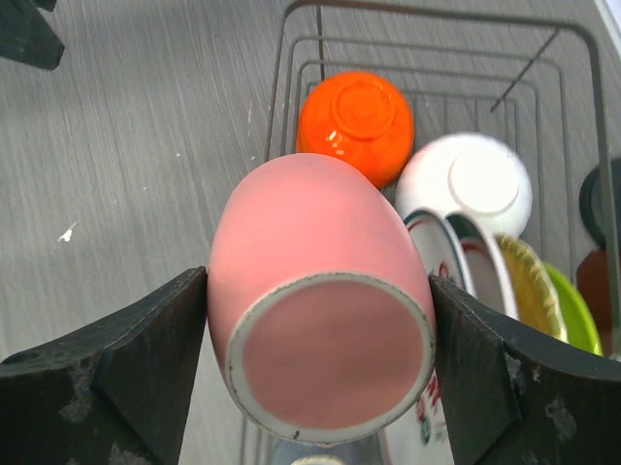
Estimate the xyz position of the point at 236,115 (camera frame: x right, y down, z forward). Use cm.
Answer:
(-7.4, -11.7, 42.5)

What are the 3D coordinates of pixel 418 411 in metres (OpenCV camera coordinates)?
(0.078, 0.129, 0.297)

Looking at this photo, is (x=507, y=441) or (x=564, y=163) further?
(x=564, y=163)

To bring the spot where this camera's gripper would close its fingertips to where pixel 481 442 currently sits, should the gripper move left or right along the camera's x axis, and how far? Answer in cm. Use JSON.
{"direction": "right", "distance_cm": 3.6}

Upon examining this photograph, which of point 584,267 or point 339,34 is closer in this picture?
point 584,267

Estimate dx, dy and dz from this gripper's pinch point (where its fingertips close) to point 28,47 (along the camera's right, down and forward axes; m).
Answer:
(-0.110, -0.088, 0.014)

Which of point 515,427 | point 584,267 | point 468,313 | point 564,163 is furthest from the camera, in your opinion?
point 564,163

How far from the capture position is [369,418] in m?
0.118

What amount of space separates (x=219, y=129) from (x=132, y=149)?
0.286 feet

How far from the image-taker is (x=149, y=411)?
0.314 feet

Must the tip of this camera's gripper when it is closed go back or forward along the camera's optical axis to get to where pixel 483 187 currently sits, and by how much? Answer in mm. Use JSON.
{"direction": "forward", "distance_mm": 168}

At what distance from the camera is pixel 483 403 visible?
0.300 ft

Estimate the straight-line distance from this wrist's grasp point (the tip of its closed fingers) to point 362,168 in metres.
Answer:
0.219

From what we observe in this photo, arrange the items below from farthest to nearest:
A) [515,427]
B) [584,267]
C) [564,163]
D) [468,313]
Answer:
1. [564,163]
2. [584,267]
3. [468,313]
4. [515,427]

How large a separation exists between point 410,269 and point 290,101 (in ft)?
1.144

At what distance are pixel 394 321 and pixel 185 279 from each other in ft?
0.216

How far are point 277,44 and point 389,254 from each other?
390 millimetres

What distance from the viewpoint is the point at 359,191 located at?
0.136 meters

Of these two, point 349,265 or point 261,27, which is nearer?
point 349,265

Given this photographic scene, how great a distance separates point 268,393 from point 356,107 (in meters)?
0.275

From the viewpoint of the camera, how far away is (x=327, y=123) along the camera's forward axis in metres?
0.344

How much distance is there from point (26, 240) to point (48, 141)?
9.9 centimetres

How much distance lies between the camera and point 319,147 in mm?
352

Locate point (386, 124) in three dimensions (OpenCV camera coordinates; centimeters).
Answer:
(6.2, -8.8, 33.8)

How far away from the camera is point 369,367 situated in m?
0.112

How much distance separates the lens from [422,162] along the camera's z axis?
34.8 centimetres

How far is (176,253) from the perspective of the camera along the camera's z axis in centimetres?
39.7
